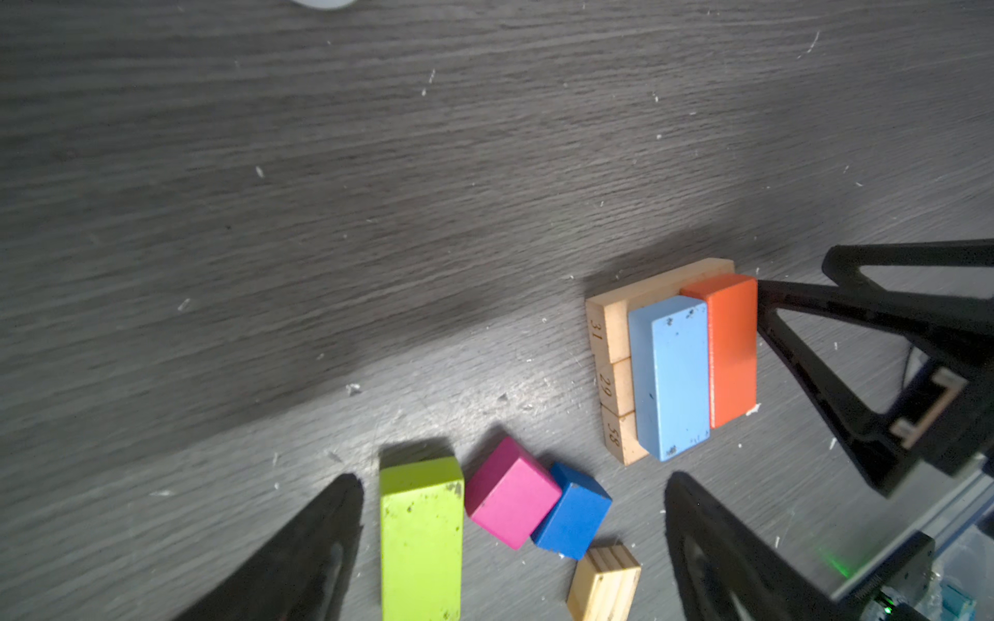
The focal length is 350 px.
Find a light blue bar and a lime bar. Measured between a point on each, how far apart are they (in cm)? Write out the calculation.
Light blue bar: at (668, 326), depth ≈ 13.5 cm
Lime bar: at (419, 488), depth ≈ 12.3 cm
Difference across the image ≈ 10.7 cm
Depth difference = 13.5 - 12.3 = 1.2 cm
Total distance = sqrt(difference across the image^2 + depth difference^2) = sqrt(10.7^2 + 1.2^2) = 10.8 cm
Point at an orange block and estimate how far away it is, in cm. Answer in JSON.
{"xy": [730, 292], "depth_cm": 14.3}
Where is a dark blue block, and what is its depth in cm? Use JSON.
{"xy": [564, 533], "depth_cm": 15.3}
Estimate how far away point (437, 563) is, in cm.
13.0
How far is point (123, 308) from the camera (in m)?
0.10
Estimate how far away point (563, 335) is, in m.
0.15
